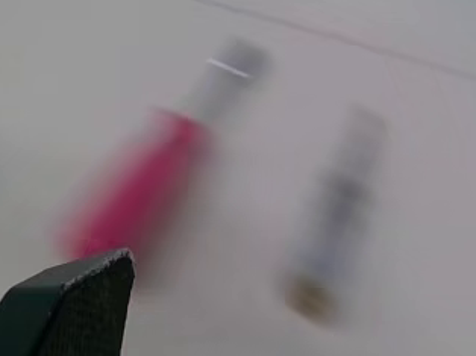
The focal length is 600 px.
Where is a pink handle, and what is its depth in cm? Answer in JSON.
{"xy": [149, 185], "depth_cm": 22.7}
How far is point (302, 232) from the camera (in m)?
0.231
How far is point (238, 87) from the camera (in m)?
0.296
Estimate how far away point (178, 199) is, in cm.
23.8
